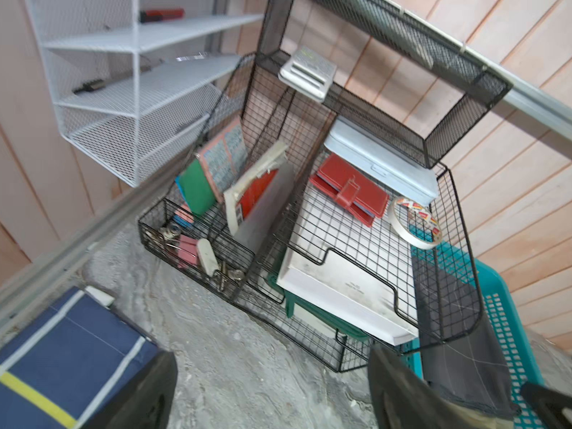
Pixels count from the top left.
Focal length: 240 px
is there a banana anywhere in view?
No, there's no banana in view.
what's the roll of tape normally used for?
Sticking or sealing things
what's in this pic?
A black wire desk organizer holding books, boxes, a red wallet-like item and small odds and ends sits on a grey marbled surface, with a white mesh shelf and a folded dark blue striped item nearby.
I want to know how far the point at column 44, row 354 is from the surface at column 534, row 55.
About 78.1 cm
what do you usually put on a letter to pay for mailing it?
A postage stamp
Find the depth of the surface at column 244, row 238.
About 39.5 cm
